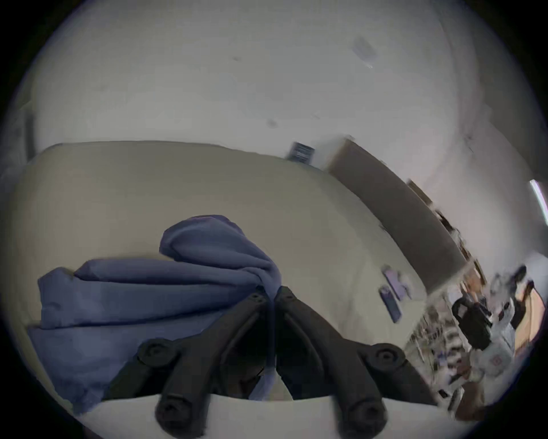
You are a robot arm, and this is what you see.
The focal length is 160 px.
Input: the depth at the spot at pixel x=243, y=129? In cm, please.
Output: 79.8 cm
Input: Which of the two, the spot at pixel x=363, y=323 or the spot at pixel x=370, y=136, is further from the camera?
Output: The spot at pixel x=370, y=136
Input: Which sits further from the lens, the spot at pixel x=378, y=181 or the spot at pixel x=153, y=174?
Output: The spot at pixel x=378, y=181
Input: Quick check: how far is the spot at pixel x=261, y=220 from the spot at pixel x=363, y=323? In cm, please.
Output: 42.4 cm
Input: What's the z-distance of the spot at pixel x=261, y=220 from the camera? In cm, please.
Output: 47.4 cm
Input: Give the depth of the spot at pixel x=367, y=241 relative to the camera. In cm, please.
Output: 64.7 cm
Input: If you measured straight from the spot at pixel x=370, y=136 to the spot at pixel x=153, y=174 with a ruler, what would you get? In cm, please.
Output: 162.3 cm
